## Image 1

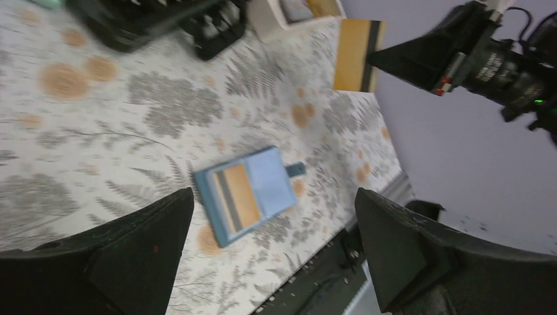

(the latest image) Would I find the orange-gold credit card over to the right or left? Right
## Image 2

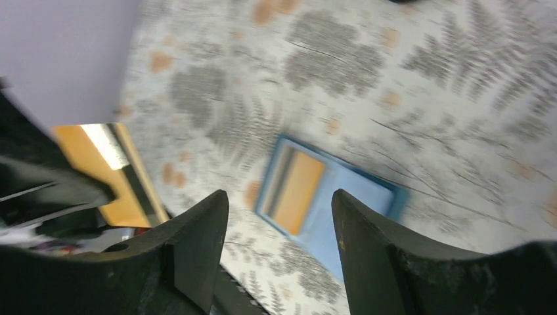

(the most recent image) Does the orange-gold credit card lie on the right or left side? Left
